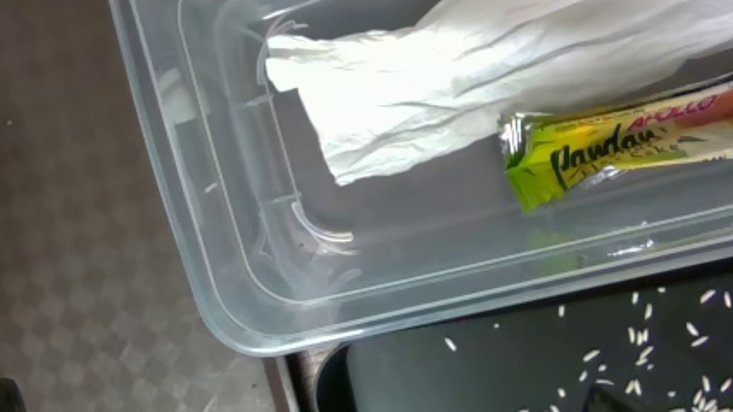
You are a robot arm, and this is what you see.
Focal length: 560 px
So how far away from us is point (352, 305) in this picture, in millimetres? Around 170 millimetres
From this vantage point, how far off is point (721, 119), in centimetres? Around 22 centimetres
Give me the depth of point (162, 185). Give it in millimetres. Around 159 millimetres
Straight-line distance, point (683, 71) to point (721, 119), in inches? Around 1 inch
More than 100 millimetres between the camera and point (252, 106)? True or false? True
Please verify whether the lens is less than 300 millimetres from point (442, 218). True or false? True
